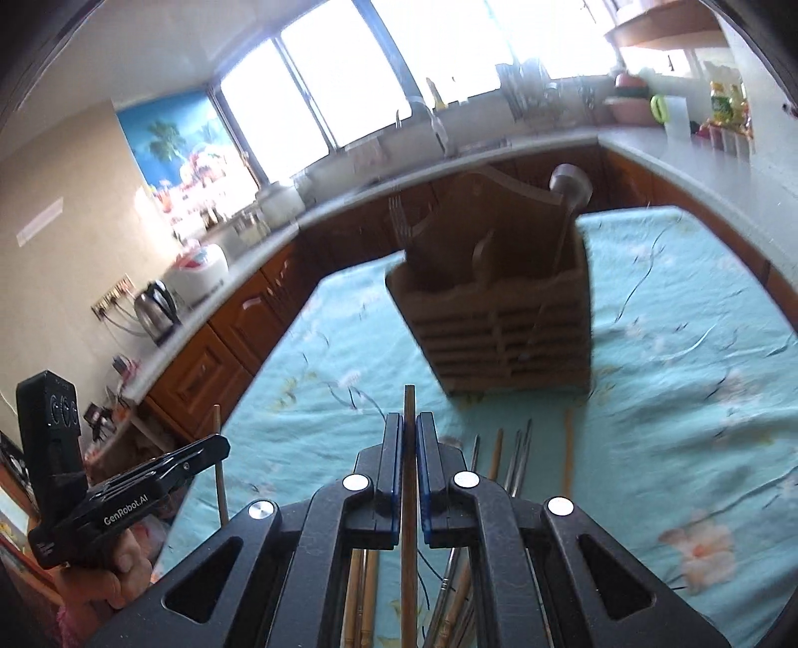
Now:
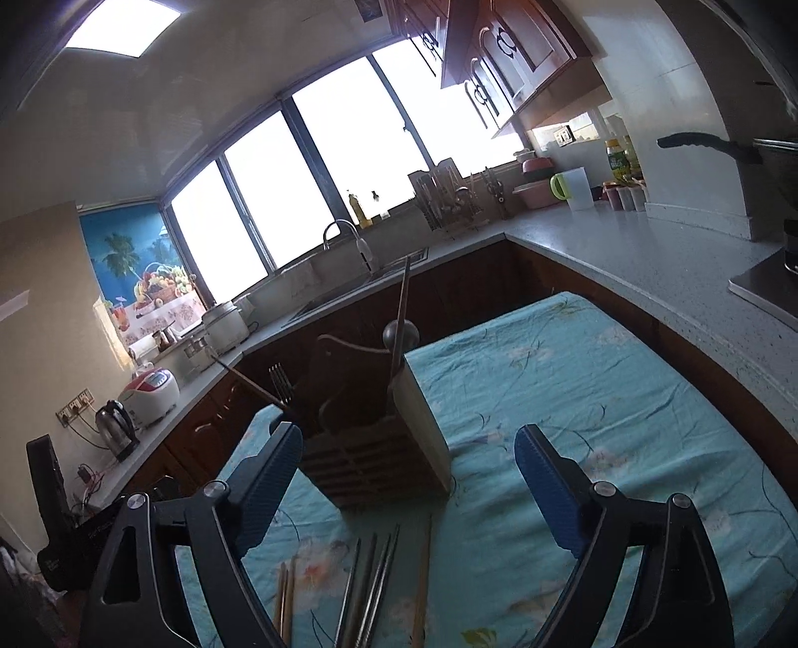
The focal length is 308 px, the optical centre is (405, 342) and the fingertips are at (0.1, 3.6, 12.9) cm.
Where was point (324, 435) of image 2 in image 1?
[471, 289]
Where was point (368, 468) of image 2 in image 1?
[513, 343]
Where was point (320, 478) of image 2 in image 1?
[436, 351]
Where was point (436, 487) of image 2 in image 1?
[578, 377]
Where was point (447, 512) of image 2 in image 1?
[589, 411]
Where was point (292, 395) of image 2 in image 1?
[410, 246]
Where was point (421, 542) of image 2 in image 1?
[560, 445]
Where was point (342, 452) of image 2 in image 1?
[489, 316]
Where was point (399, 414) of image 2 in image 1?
[584, 271]
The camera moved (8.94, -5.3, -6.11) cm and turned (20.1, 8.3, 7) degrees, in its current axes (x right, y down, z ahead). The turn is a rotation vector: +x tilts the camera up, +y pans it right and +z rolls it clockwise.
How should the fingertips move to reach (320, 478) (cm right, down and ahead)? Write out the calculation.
Same point in image 1: (436, 351)
Lens distortion: too large to triangulate
Estimated depth ≈ 30.0 cm
Right of the camera ≈ -9.2 cm
Down from the camera ≈ 14.7 cm
From the fingertips = (right, down, depth) - fingertips = (-9.2, 14.7, 30.0) - (0.1, 3.6, 12.9) = (-9.3, 11.1, 17.1) cm
Between the fingers? no
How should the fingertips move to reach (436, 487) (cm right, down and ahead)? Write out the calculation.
Same point in image 1: (578, 377)
Lens distortion: too large to triangulate
Estimated depth ≈ 27.9 cm
Right of the camera ≈ 3.1 cm
Down from the camera ≈ 14.3 cm
From the fingertips = (right, down, depth) - fingertips = (3.1, 14.3, 27.9) - (0.1, 3.6, 12.9) = (3.0, 10.7, 15.0) cm
Between the fingers? no
